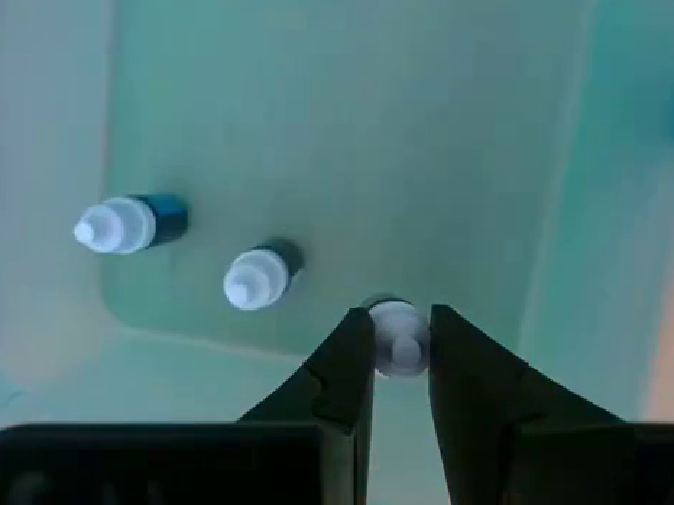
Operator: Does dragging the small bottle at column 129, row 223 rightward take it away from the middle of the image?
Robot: no
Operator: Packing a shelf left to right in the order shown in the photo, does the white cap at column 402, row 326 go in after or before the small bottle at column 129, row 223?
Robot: after
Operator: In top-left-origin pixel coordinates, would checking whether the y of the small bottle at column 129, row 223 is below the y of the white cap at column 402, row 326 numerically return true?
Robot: yes
